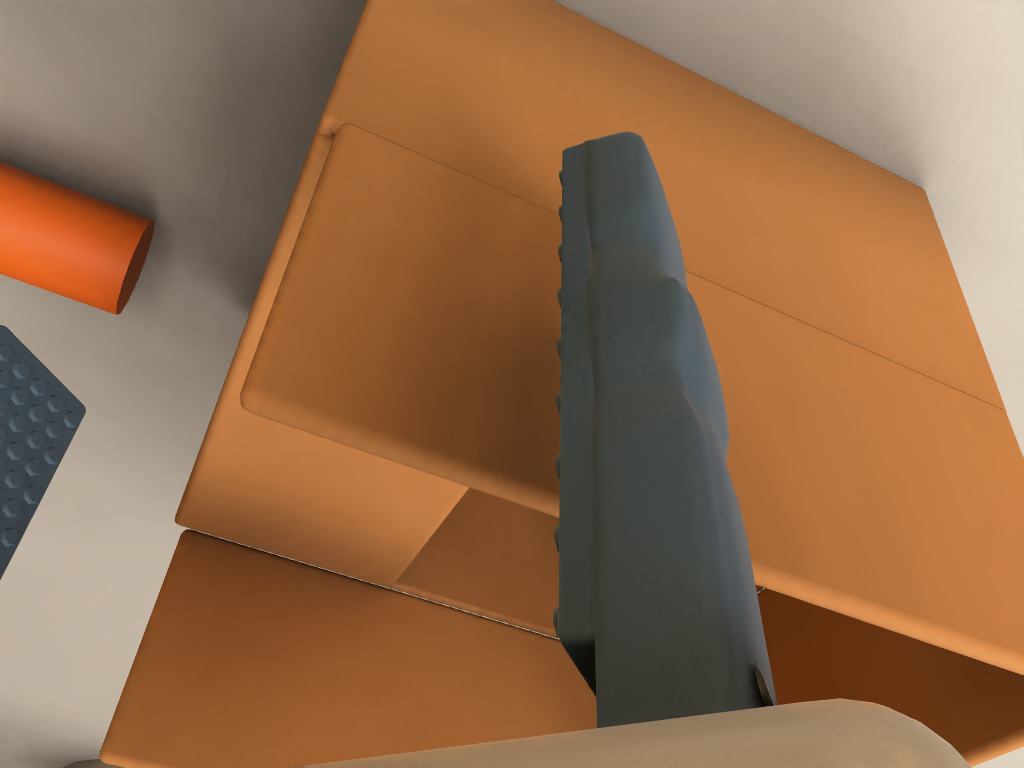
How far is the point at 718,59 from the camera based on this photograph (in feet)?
0.738

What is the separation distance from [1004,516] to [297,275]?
12.9 centimetres

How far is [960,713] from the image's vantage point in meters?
0.177

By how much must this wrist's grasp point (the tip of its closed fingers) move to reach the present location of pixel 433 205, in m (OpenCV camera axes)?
(-0.022, -0.004, 0.014)

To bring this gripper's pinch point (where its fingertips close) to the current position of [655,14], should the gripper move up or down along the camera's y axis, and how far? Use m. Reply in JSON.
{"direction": "up", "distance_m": 0.062}

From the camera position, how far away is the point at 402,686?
0.816 feet

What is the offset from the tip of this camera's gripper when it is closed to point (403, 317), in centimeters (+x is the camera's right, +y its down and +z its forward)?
(-2.5, 1.5, -0.4)

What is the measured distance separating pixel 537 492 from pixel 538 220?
0.056 metres

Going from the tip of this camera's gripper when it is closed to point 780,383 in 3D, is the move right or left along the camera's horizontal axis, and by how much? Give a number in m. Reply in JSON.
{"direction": "right", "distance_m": 0.036}

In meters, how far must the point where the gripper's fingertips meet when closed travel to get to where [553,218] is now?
0.027

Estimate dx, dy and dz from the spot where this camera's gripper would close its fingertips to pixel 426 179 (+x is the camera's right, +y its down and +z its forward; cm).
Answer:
(-2.4, -0.9, 1.7)

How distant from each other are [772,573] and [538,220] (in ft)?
0.226

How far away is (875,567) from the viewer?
0.142 meters

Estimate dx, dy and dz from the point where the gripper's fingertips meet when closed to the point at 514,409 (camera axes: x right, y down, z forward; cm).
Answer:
(-1.0, 2.8, -0.5)

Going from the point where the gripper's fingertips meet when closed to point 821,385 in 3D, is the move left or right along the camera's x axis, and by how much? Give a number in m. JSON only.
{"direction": "right", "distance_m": 0.045}

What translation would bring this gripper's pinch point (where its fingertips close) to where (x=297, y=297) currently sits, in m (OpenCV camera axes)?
(-0.038, 0.013, -0.010)

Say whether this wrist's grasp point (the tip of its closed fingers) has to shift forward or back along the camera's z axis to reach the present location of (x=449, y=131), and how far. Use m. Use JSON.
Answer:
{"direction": "forward", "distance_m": 0.032}

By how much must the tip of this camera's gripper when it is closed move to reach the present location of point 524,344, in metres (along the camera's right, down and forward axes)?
(-0.008, 0.019, 0.004)

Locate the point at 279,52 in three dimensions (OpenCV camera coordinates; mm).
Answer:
(-58, -83, 233)

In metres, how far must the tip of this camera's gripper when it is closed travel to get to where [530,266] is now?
0.018
